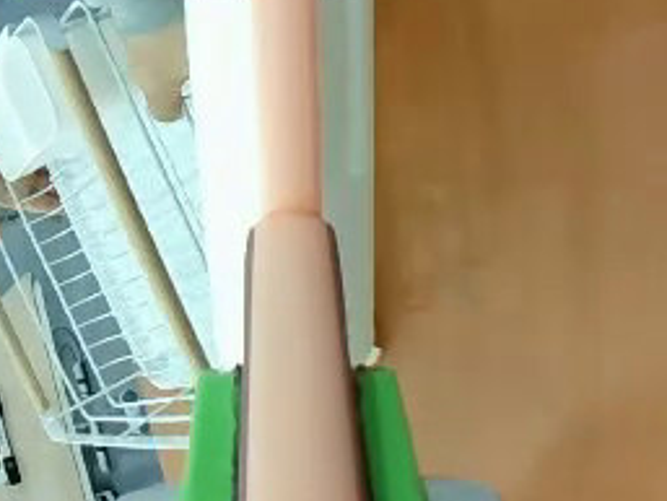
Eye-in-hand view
Q1. For this image, determine the depth of the spot at pixel x=27, y=414. Give it in m.
A1. 2.066 m.

Q2. Is it the spot at pixel x=613, y=276 or the spot at pixel x=504, y=424 that's farther from the camera?
A2. The spot at pixel x=504, y=424.

Q3. Depth of the spot at pixel x=520, y=408 from the viewer (m)?
A3. 0.556 m.

Q4. For the log: distance between the spot at pixel x=476, y=22 and the spot at pixel x=507, y=362 (m)?
A4. 0.203 m.

